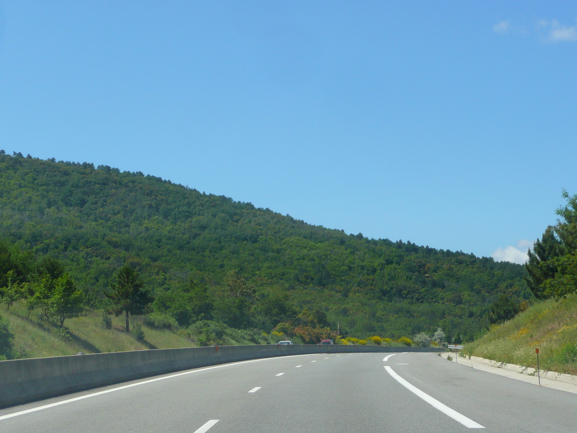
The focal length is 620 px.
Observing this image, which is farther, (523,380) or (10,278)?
(10,278)

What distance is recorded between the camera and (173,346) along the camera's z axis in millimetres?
65632

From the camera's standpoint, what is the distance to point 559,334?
22.9m

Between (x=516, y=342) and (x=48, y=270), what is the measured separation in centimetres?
4450

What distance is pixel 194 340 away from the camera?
7318cm

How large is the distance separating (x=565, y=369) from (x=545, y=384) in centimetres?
107

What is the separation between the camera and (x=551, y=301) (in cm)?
3124

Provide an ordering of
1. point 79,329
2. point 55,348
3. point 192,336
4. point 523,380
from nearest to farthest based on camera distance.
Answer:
point 523,380 < point 55,348 < point 79,329 < point 192,336

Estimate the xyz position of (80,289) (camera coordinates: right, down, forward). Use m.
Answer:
(-18.57, 6.55, 55.54)

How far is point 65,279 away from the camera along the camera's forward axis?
2074 inches

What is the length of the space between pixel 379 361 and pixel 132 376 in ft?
52.5

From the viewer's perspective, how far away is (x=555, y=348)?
1944 centimetres

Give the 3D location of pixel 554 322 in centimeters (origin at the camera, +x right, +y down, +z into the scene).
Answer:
(1154, 458, 2662)

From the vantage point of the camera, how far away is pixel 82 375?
15833 mm

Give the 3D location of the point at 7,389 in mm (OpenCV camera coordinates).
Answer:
(-5501, 3386, 12195)

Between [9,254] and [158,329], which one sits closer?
[9,254]

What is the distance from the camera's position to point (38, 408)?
37.9ft

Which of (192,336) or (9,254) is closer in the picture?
(9,254)

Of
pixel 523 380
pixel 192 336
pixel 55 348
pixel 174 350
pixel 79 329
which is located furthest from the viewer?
pixel 192 336

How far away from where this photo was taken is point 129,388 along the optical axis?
15783 millimetres

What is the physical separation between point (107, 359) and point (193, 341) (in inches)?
2185

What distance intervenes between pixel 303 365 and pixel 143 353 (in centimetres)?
950

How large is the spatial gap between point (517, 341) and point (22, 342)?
97.4 ft
